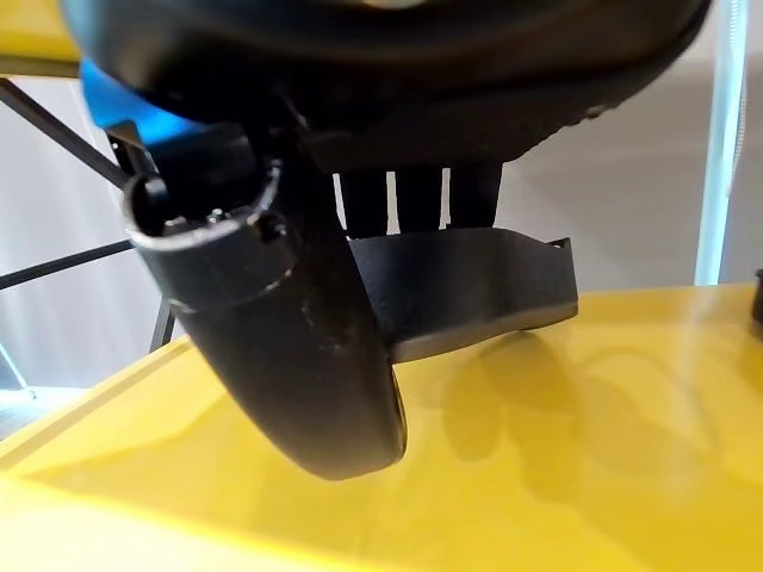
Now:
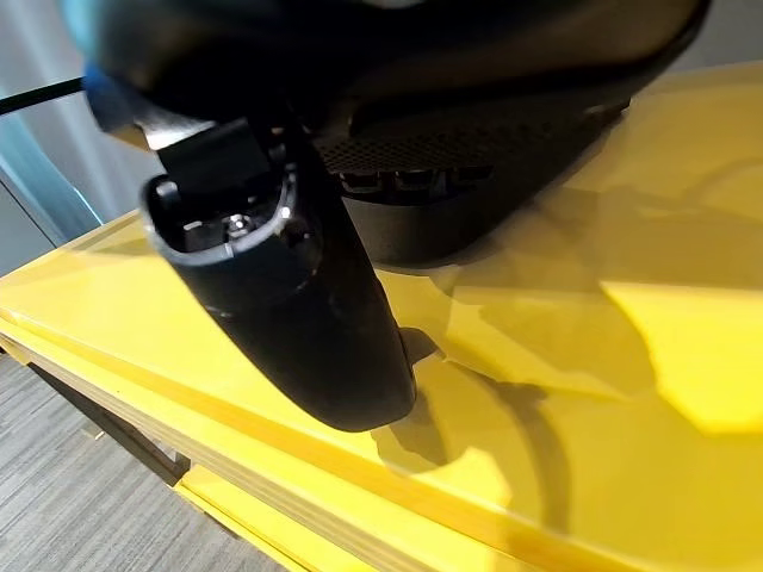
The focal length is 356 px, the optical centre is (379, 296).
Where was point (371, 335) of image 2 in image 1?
on the gripper
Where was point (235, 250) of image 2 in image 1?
moved
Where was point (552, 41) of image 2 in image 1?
on the gripper
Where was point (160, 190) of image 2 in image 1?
on the gripper
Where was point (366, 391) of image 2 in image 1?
on the gripper
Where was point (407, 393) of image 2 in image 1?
on the gripper
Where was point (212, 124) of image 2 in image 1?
on the gripper
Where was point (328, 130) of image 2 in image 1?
on the gripper
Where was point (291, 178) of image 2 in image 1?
on the gripper
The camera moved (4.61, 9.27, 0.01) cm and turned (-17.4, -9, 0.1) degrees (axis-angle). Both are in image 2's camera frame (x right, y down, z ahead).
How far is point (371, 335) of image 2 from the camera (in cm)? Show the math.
Match in image 1: it moves with the camera, so can't triangulate
Depth ≈ 7.0 cm
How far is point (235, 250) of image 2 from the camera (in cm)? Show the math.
Match in image 1: it moved, so can't triangulate
Depth ≈ 4.9 cm
